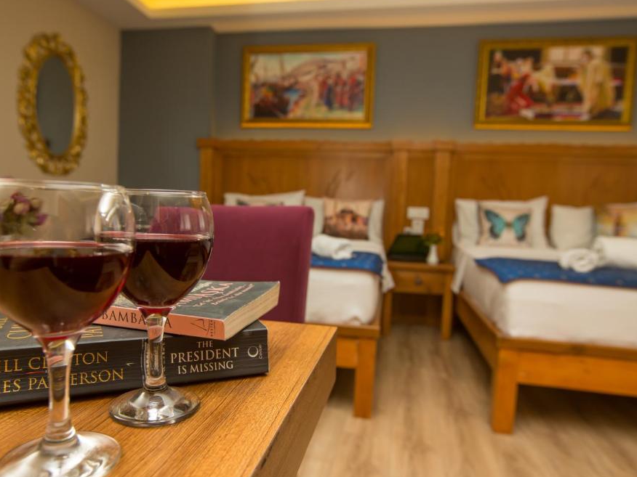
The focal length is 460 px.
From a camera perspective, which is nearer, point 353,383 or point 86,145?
point 353,383

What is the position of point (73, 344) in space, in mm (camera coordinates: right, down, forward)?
(-189, 82, 347)

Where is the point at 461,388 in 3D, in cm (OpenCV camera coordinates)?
(77, 82, 253)

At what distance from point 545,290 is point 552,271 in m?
0.19

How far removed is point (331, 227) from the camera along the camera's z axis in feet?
12.0

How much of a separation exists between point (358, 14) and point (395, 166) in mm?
1312

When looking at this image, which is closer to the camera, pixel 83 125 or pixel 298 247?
pixel 298 247

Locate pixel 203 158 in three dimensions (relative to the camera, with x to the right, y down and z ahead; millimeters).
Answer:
(-1072, -743, 4247)

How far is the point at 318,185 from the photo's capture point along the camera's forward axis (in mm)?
4240

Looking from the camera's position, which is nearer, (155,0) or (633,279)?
(633,279)

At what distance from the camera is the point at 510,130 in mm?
4062

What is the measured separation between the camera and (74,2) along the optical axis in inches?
143

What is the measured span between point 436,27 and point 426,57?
0.88 feet

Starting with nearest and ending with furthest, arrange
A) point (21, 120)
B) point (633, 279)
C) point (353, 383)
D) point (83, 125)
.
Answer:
1. point (633, 279)
2. point (353, 383)
3. point (21, 120)
4. point (83, 125)

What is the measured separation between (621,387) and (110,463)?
2.24 meters

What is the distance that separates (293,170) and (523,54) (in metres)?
2.20

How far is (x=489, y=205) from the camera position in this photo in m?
3.77

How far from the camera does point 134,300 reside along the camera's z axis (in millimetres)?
430

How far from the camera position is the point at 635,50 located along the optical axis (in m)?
3.87

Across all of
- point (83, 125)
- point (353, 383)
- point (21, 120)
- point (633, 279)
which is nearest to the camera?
point (633, 279)

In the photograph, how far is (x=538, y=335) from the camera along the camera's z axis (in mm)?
2016

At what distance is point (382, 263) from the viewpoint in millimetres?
2780

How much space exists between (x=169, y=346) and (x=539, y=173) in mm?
4108
